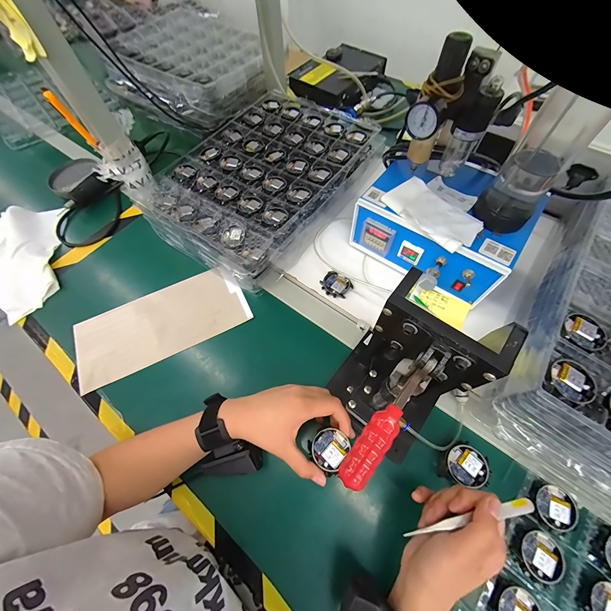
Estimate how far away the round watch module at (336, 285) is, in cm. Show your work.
Edges: (323, 279), (345, 297)
Actual span: about 4.9 cm
Span in pixels = sqrt((345 - 323)^2 + (297 - 279)^2) = 28 px
Focal length: about 270 px
Depth = focal length * actual span / span in pixels = 270 * 4.9 / 28 = 47.2 cm
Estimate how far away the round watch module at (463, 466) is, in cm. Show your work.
Edges: (442, 455), (489, 478)
Actual span: about 6.2 cm
Span in pixels = sqrt((489 - 442)^2 + (478 - 455)^2) = 52 px
Depth = focal length * actual span / span in pixels = 270 * 6.2 / 52 = 32.2 cm
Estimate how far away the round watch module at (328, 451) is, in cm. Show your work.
Edges: (339, 430), (319, 468)
Actual span: about 5.0 cm
Span in pixels = sqrt((339 - 319)^2 + (468 - 430)^2) = 43 px
Depth = focal length * actual span / span in pixels = 270 * 5.0 / 43 = 31.4 cm
